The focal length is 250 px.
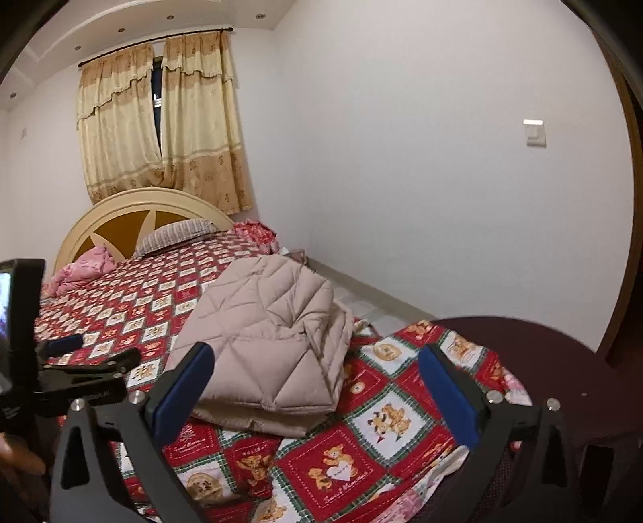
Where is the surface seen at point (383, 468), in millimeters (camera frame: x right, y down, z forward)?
(76, 211, 195)

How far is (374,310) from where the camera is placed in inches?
66.82

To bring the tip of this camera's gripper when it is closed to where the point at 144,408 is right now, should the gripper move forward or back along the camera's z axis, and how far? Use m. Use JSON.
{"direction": "back", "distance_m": 0.067}

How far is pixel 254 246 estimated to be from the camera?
1400 mm

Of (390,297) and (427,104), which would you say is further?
(390,297)

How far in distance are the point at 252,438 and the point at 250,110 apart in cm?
236.7

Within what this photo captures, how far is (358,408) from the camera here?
0.28 metres

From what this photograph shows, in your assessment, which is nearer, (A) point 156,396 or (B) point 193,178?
(A) point 156,396

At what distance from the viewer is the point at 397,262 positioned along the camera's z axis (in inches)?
55.87

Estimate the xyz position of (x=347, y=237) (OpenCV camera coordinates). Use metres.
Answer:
(0.248, -0.263, 1.791)

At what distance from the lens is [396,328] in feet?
4.83

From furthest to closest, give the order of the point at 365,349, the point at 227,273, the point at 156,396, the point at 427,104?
the point at 427,104, the point at 227,273, the point at 365,349, the point at 156,396

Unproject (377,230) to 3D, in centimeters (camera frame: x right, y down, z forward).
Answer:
(39.4, -26.7, 148.5)

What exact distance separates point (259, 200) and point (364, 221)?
1.05 metres

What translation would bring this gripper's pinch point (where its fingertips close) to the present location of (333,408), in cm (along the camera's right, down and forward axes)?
(2.1, 11.4, 11.4)

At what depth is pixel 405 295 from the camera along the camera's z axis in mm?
1450

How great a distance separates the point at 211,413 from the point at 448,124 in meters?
1.22

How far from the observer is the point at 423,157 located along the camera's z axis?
1.00 meters

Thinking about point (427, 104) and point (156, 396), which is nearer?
point (156, 396)

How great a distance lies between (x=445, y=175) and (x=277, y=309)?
3.294ft

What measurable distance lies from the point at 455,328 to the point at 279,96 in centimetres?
242.2

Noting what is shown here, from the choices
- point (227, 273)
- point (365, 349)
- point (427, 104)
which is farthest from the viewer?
point (427, 104)

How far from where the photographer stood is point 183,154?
5.545ft

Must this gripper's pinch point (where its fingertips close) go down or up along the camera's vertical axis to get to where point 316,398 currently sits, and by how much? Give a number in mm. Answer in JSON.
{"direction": "down", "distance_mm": 98}

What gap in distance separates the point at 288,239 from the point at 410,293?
133.7 centimetres

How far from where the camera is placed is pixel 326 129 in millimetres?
1542

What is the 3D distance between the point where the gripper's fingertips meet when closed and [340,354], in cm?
19.6
